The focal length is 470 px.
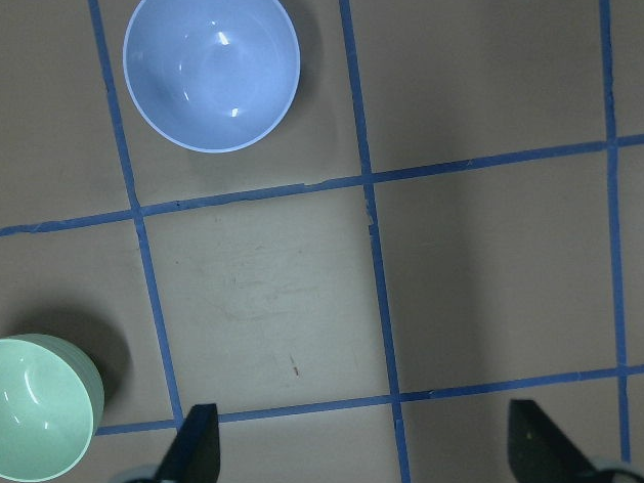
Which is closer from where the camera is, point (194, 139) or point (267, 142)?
point (194, 139)

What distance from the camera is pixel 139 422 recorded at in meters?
0.532

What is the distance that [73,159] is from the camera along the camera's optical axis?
1.597 ft

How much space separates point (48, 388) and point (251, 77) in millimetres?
400

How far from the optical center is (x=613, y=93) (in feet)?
1.487

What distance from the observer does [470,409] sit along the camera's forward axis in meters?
0.511

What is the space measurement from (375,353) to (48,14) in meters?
0.474

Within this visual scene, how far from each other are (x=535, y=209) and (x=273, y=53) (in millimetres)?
296

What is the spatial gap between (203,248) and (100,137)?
5.96 inches

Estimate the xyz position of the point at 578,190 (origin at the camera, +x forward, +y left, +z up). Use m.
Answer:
(0.469, -0.254, 0.050)

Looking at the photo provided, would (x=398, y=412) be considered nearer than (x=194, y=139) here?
No

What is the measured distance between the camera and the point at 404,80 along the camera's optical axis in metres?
0.460

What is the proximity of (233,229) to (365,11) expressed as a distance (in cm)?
24.8

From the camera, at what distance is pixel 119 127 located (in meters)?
0.480

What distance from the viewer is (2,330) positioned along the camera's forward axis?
0.521 metres

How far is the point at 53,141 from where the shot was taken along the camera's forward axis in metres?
0.485

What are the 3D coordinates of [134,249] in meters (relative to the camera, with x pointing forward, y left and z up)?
(0.499, 0.197, -0.008)

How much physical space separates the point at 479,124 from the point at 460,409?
0.985 ft

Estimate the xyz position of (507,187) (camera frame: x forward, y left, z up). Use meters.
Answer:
(0.472, -0.184, 0.053)

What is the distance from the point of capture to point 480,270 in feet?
1.595
